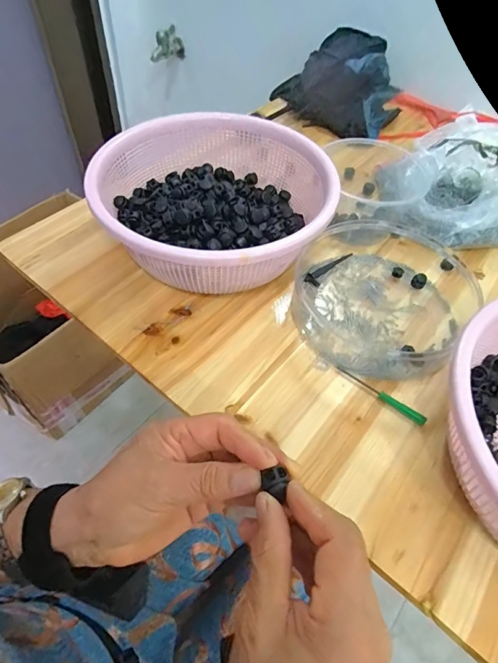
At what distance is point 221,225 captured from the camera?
17.93 inches

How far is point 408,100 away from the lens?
77.3cm

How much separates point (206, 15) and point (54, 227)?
0.85 metres

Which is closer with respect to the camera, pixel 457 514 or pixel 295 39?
pixel 457 514

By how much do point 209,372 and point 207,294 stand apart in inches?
4.16

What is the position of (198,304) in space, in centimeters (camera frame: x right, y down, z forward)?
(-5.9, -3.2, 47.7)

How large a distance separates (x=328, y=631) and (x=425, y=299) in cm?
41.0

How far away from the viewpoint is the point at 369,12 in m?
1.05

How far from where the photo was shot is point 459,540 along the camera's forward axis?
1.106 ft

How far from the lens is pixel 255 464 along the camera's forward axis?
23.5cm

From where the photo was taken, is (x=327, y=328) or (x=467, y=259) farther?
(x=467, y=259)

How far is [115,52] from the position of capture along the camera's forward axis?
115.6 cm

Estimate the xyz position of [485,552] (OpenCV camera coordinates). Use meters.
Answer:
(0.194, 0.181, 0.333)

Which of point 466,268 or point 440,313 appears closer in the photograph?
point 440,313

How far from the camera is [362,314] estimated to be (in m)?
0.47

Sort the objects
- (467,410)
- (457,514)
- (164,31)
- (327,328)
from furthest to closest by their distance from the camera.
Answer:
1. (164,31)
2. (327,328)
3. (457,514)
4. (467,410)

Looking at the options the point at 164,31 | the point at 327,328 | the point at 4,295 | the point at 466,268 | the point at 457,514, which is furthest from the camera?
the point at 4,295

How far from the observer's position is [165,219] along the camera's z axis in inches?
17.72

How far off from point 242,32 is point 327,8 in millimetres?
226

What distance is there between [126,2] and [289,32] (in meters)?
0.44

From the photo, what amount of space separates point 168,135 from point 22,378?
643 millimetres

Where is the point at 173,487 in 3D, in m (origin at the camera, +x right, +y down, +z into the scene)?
(-0.043, 0.090, 0.233)

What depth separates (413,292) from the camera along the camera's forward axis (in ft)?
1.65
